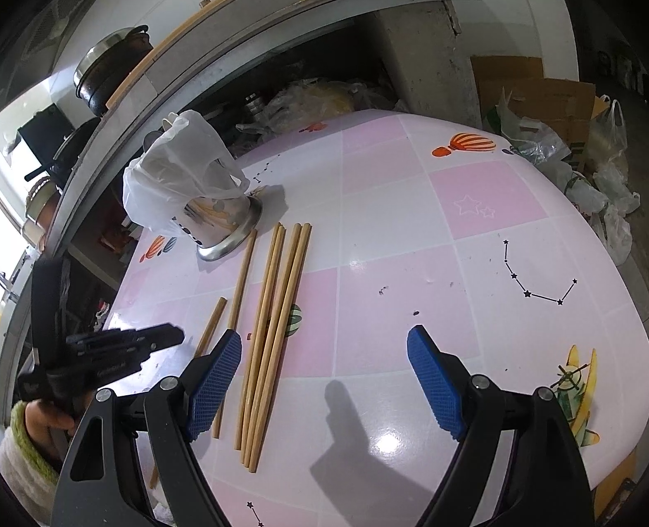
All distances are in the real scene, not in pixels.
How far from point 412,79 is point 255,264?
390 mm

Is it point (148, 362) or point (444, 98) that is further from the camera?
point (444, 98)

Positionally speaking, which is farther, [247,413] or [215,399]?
[247,413]

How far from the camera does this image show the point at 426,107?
366 millimetres

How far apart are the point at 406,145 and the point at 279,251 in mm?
208

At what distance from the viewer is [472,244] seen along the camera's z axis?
176 millimetres

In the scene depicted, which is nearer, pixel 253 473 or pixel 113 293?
pixel 253 473

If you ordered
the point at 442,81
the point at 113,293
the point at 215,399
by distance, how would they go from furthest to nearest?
the point at 113,293
the point at 442,81
the point at 215,399

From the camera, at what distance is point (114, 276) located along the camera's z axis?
2.952 feet

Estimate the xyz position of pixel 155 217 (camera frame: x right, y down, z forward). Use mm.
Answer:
(-192, -54, 241)

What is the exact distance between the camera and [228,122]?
0.769 m

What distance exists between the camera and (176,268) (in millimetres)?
359

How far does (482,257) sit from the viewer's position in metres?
0.166

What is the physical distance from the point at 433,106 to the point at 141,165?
45.5 centimetres

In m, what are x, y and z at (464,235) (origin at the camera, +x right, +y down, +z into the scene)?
(0.114, -0.023, 0.184)

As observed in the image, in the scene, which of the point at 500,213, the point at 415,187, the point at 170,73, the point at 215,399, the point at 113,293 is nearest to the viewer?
the point at 215,399

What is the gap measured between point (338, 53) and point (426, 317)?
2.747 ft

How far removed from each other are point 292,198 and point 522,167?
28.5 centimetres

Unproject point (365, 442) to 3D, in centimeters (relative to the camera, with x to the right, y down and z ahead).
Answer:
(2.5, 10.9, 12.5)

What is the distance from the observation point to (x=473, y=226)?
0.605 ft

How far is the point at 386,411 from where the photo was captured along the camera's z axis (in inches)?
5.24

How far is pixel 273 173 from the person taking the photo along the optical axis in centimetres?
39.3

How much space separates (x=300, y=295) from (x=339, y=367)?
77 millimetres
